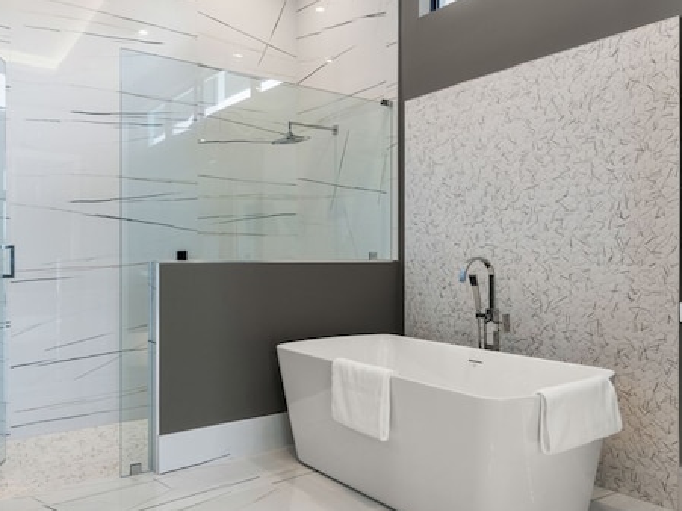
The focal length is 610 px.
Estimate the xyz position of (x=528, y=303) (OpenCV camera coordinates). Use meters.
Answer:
(0.91, 0.23, 2.89)

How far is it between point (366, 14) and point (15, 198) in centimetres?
243

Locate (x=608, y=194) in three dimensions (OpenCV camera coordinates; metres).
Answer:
(1.15, -0.26, 2.52)

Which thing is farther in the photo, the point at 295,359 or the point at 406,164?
the point at 406,164

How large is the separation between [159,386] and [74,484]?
55cm

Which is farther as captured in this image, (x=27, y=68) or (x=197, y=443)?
(x=27, y=68)

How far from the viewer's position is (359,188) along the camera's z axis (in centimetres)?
373

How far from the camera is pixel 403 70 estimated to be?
12.3 feet

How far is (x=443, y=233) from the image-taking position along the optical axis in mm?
3400

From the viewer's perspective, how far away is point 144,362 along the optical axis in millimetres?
3035

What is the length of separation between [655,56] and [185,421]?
2.67 meters

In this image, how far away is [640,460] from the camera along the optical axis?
7.97 ft

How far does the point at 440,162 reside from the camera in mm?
3408

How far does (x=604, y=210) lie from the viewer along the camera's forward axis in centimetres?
254

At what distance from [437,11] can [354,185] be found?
43.6 inches

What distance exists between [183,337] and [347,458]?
1015 millimetres

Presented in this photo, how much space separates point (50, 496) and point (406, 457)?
1561mm

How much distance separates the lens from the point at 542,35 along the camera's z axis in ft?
9.33

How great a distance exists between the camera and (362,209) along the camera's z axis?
3.73m

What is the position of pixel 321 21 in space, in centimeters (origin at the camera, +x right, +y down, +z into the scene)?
(-14, -171, 451)

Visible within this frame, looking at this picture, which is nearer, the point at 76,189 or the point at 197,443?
the point at 197,443
